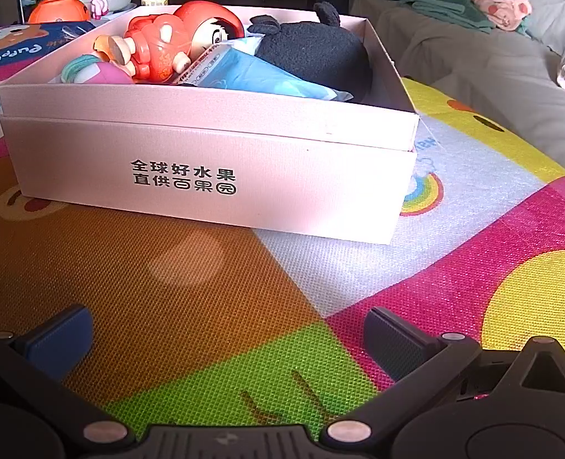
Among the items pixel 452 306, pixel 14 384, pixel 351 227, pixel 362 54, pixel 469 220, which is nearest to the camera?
pixel 14 384

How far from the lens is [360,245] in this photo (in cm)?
19.3

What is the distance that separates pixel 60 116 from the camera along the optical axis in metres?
0.165

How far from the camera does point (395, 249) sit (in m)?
0.193

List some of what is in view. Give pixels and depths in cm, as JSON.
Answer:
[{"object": "black plush toy", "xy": [311, 51], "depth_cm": 23.7}, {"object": "red doll", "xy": [176, 43], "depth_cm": 22.6}, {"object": "light blue packet", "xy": [255, 74], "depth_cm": 18.8}, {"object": "pale pink box", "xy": [210, 176], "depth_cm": 17.8}]

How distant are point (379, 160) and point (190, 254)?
0.297ft

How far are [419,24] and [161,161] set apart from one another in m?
1.163

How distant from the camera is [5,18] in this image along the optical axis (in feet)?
6.675

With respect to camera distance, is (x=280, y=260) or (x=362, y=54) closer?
(x=280, y=260)

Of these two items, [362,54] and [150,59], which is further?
[362,54]

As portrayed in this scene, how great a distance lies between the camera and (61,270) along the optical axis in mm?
163

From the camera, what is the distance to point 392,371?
0.111 metres

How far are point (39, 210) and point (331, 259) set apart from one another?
150 mm

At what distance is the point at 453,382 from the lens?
0.242 feet

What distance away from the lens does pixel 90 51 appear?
230mm

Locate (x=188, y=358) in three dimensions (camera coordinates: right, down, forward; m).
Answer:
(-0.032, 0.046, 0.140)

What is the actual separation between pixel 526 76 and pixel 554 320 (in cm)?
87.7

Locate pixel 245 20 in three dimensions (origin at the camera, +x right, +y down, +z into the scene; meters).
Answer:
(-0.026, -0.167, 0.302)
